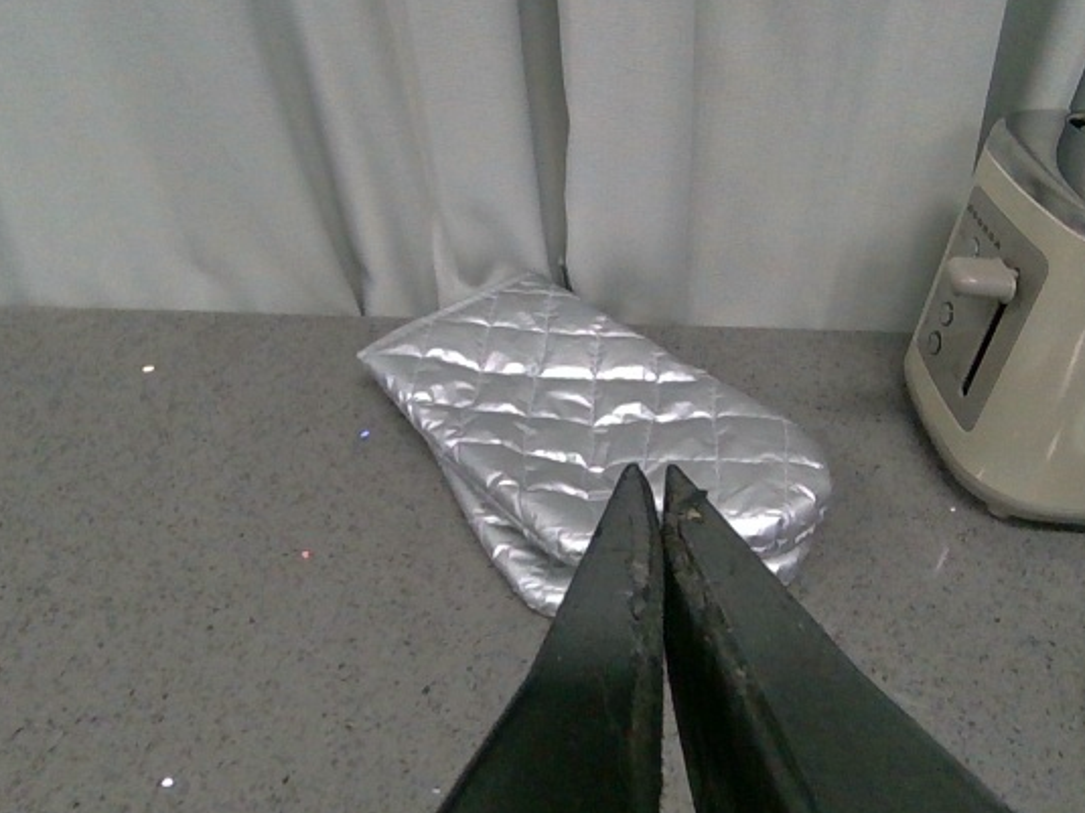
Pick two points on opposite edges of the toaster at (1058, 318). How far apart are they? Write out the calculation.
Physical size ≈ 22.4 cm
Endpoints: (1058, 112), (1058, 522)
Apparent size = 522 − 112 = 410 px
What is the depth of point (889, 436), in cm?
51.1
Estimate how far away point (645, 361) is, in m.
0.497
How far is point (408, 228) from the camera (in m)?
0.575
